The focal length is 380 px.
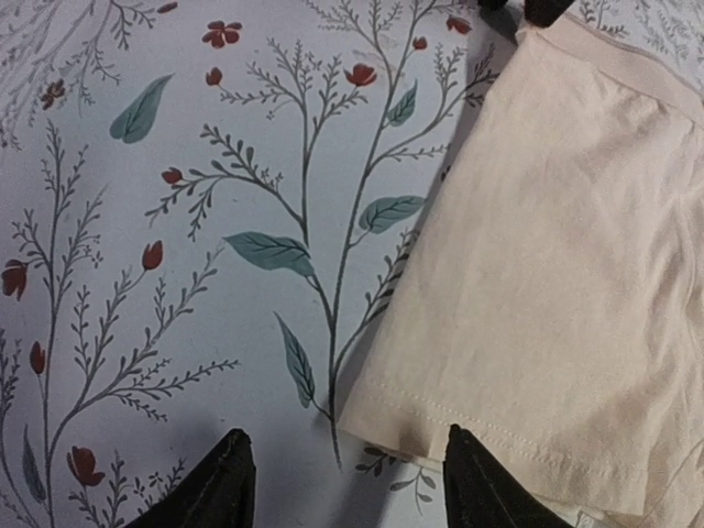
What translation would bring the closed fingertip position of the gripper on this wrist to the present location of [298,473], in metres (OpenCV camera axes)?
(-0.016, 0.014, 0.008)

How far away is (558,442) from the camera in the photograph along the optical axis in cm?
10.8

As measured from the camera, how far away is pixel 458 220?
11.9 cm

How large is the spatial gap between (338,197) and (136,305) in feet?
0.243

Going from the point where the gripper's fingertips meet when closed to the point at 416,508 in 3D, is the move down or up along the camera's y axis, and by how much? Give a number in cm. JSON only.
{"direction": "down", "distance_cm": 2.9}

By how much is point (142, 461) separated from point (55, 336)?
0.053 metres

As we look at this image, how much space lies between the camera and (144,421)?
10.0cm

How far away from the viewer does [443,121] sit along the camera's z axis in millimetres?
127

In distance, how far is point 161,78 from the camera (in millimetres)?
122

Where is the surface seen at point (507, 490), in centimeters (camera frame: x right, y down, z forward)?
(3.2, 4.6, 6.1)

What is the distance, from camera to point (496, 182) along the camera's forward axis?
4.87 inches

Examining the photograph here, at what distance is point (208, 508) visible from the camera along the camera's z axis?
0.200ft

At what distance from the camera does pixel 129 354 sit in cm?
10.4

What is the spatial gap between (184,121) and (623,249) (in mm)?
175

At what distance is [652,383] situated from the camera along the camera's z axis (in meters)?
0.114

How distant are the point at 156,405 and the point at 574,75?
0.214 metres

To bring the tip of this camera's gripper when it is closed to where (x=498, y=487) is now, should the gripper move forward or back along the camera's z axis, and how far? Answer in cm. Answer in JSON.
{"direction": "back", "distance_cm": 3.2}

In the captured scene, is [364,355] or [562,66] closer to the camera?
[364,355]

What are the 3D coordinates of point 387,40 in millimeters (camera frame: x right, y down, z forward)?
(16, -87, 132)

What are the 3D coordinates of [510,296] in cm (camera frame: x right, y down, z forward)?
(5.4, 1.3, 11.7)

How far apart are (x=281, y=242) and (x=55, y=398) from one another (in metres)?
0.100

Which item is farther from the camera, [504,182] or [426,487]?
[504,182]

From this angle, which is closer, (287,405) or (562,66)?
(287,405)

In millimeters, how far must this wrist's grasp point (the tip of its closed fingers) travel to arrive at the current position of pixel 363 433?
12

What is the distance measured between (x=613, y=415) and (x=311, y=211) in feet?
0.444
